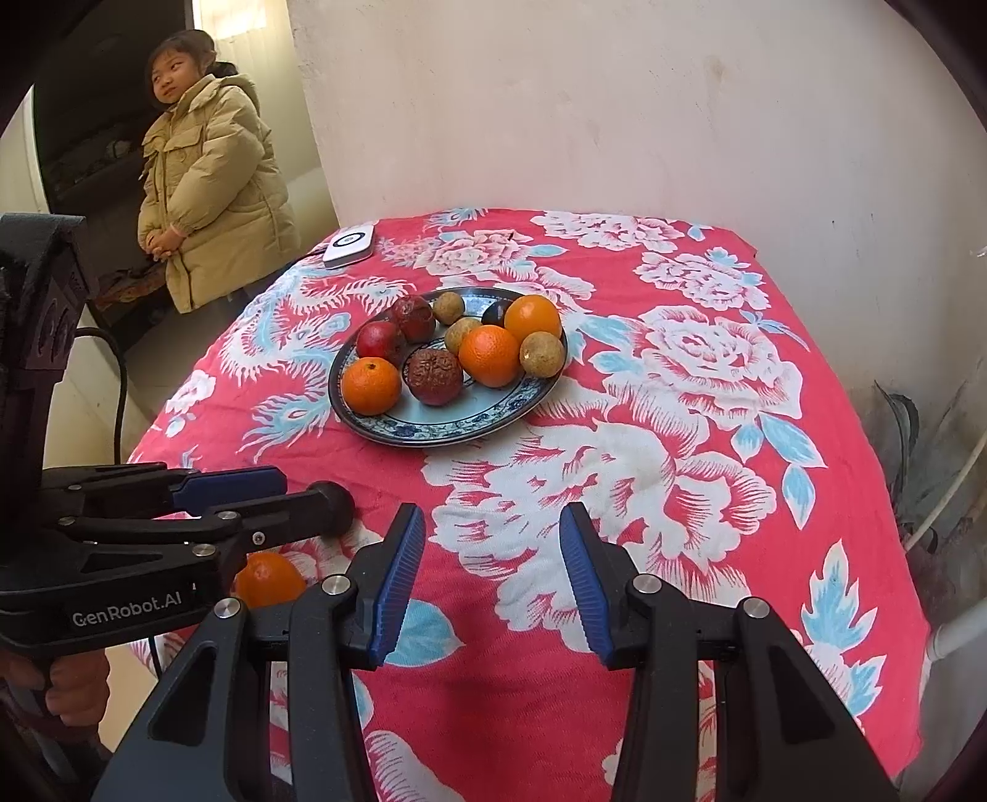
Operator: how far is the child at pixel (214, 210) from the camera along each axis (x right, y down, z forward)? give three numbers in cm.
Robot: [-57.3, -42.0, 53.1]
